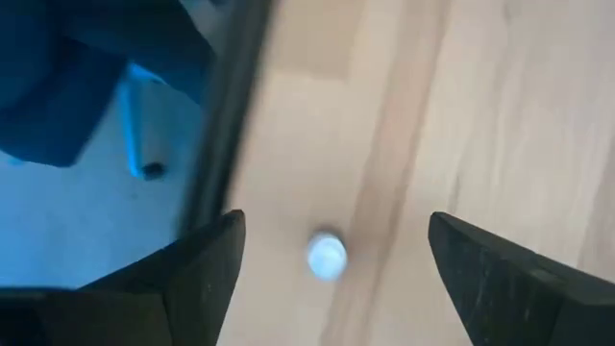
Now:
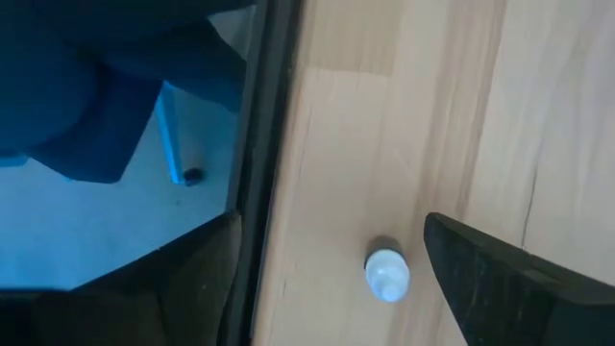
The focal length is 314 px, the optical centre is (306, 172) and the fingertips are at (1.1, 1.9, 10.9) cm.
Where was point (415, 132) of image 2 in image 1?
[362, 133]
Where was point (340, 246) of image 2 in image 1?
[287, 232]
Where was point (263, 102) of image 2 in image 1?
[229, 98]
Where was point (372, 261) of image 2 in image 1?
[315, 245]
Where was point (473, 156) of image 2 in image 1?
[410, 158]
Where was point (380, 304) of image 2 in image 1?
[321, 284]
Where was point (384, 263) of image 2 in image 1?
[325, 246]
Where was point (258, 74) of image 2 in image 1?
[226, 72]
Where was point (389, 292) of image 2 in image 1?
[328, 273]
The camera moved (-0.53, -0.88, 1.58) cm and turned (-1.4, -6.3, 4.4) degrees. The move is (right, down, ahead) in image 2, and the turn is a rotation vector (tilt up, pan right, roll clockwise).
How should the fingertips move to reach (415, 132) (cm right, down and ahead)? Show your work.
Same point in image 1: (362, 133)
Lens distortion: small
Without the rotation = (362, 133) rotated by (1.4, 6.3, -4.4) degrees = (395, 118)
Disparity in x = 395 - 415 = -20 px
Pixels from centre = 395 - 306 = 89 px
Depth = (focal length * move right - pixels from centre * move ahead) / disparity = (314 * (-0.53) - 89 * 1.58) / (-20) = (-166.42 - 140.62) / (-20) = -307.04 / (-20) = 15.4 cm
Right of the camera = (x - centre x) * depth / focal length = (415 - 306) * 15.4 / 314 = 5.3 cm
Down from the camera = (y - centre y) * depth / focal length = (132 - 172) * 15.4 / 314 = -2.0 cm
From the fingertips = (right, down, depth) - fingertips = (5.3, -2.0, 15.4) - (1.1, 1.9, 10.9) = (4.2, -3.9, 4.5) cm
Between the fingers? no
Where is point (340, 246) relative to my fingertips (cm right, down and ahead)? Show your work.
Same point in image 1: (287, 232)
Lens distortion: small
Without the rotation = (287, 232) rotated by (1.4, 6.3, -4.4) degrees = (326, 224)
Disparity in y = 224 - 246 = -22 px
Pixels from centre = 224 - 172 = 52 px
Depth = (focal length * move down - pixels from centre * move ahead) / disparity = (314 * (-0.88) - 52 * 1.58) / (-22) = (-276.32 - 82.16) / (-22) = -358.48 / (-22) = 16.3 cm
Right of the camera = (x - centre x) * depth / focal length = (340 - 306) * 16.3 / 314 = 1.8 cm
Down from the camera = (y - centre y) * depth / focal length = (246 - 172) * 16.3 / 314 = 3.8 cm
From the fingertips = (right, down, depth) - fingertips = (1.8, 3.8, 16.3) - (1.1, 1.9, 10.9) = (0.7, 1.9, 5.4) cm
Between the fingers? no
